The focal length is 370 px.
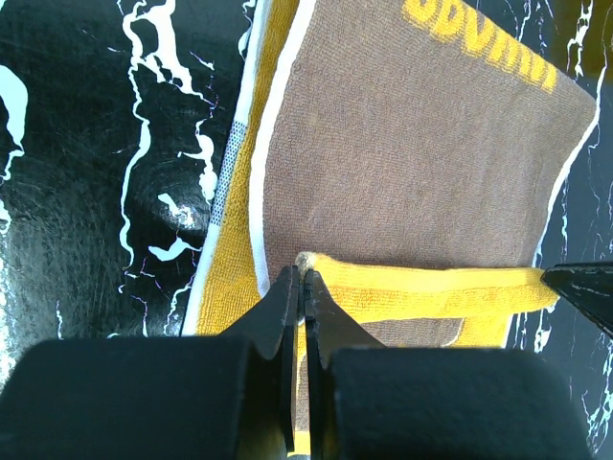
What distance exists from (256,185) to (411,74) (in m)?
0.107

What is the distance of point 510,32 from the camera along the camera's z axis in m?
0.253

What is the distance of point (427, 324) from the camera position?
0.785ft

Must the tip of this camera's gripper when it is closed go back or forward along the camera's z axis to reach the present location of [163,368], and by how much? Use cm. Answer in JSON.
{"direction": "back", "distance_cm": 11.7}

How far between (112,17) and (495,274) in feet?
0.819

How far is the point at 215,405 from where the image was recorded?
3.1 cm

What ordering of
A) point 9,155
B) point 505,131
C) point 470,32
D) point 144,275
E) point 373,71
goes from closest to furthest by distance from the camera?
1. point 9,155
2. point 144,275
3. point 373,71
4. point 470,32
5. point 505,131

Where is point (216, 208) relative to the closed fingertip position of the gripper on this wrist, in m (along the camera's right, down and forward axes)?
(-0.040, -0.031, 0.021)

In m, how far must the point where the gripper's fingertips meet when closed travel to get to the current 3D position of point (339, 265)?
0.031

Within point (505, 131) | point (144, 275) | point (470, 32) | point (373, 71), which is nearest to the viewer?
point (144, 275)

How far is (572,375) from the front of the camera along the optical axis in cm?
36.2

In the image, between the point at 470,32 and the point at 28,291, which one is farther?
the point at 470,32

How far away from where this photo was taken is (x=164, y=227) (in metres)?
0.162

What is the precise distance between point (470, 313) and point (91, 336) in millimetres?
214

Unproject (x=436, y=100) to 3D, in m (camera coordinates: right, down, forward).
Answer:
(0.074, -0.076, 0.213)

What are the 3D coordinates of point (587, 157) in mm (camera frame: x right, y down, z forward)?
(245, -66, 323)

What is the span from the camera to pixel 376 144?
197 millimetres

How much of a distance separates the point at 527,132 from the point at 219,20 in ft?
0.703

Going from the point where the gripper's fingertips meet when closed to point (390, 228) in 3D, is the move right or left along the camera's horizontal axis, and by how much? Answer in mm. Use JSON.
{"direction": "right", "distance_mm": 48}

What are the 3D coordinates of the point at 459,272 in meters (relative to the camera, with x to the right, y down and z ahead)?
(0.092, 0.024, 0.227)

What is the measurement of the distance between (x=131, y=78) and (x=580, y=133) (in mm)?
320

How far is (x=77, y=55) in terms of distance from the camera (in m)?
0.139

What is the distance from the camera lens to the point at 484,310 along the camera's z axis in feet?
0.804

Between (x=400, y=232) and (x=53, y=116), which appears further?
(x=400, y=232)

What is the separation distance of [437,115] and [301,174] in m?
0.095

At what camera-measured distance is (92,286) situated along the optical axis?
152 millimetres

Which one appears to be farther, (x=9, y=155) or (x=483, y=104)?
(x=483, y=104)
